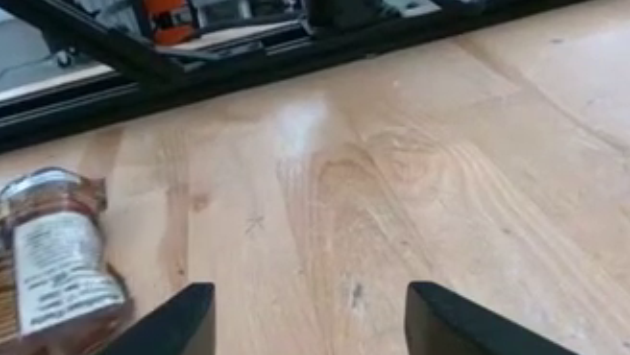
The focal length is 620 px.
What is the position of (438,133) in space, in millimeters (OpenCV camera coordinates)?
(62, -22, 324)

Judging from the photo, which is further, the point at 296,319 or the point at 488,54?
the point at 488,54

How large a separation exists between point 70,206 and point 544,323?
0.196 m

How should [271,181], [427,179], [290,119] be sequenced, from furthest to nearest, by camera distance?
[290,119], [271,181], [427,179]

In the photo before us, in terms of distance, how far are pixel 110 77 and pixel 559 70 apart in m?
0.307

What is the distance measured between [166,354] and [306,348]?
134mm

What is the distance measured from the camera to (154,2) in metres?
2.397

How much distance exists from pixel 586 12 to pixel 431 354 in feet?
1.338

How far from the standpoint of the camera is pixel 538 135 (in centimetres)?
30.1

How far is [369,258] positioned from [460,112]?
132 millimetres

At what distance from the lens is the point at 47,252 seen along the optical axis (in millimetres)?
240

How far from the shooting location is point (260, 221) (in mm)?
280

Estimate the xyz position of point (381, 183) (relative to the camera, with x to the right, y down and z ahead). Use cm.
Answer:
(2.9, 0.3, 29.0)

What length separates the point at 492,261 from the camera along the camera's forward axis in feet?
0.736

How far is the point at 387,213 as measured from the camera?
26.5 centimetres

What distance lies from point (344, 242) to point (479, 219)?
53 mm

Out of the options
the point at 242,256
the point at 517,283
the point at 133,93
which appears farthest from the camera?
the point at 133,93

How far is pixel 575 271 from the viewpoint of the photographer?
0.213m

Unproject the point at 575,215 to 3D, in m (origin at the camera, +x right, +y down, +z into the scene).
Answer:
(0.095, 0.014, 0.240)

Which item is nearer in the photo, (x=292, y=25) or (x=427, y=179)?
(x=427, y=179)

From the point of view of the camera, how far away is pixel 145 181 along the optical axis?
0.343 meters

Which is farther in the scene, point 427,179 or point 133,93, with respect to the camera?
point 133,93

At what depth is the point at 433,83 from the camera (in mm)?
384
